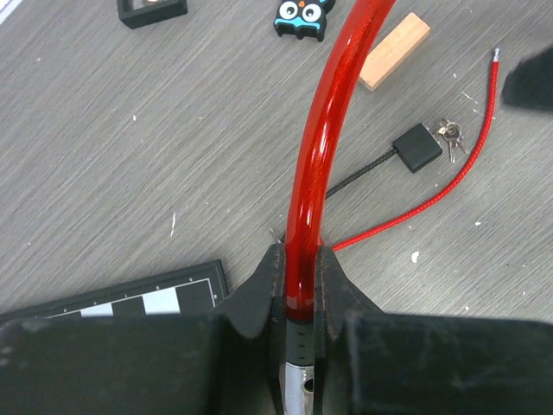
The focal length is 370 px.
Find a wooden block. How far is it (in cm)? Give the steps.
Location: (394, 39)
Opposite edges: (362, 81), (422, 21)
Apparent span = √((422 - 362)² + (81 - 21)²) = 85 px
Real span ≈ 7.7 cm
Distance = focal length × real span / apparent span = 370 × 7.7 / 85 = 33.5 cm
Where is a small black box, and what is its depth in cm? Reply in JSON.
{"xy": [418, 147], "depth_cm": 32.7}
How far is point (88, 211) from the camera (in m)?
0.401
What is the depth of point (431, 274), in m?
0.337
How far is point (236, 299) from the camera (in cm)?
9.1
